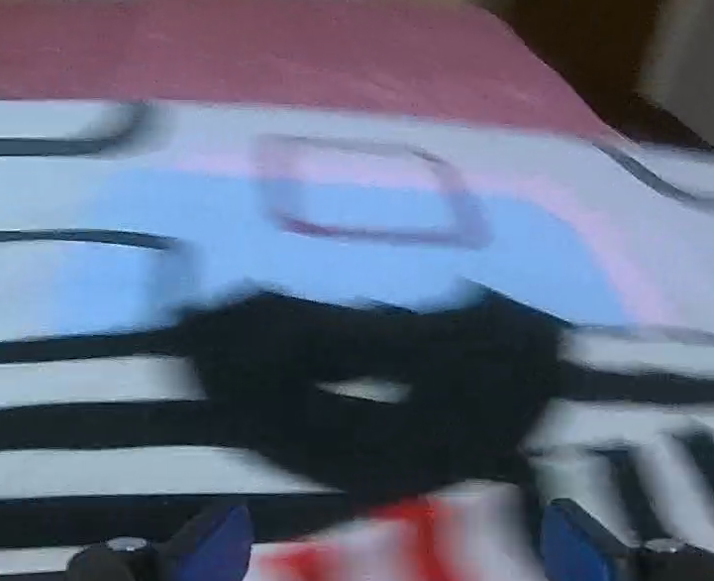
the bed at pixel x=666, y=251 depth from viewpoint: 16 inches.
the surface at x=491, y=266 depth from viewpoint: 14 inches.
the surface at x=115, y=5 depth from viewpoint: 64 inches.
the surface at x=215, y=30 depth from viewpoint: 58 inches.
the surface at x=284, y=300 depth from viewpoint: 12 inches.
the surface at x=279, y=530 depth from viewpoint: 8 inches.
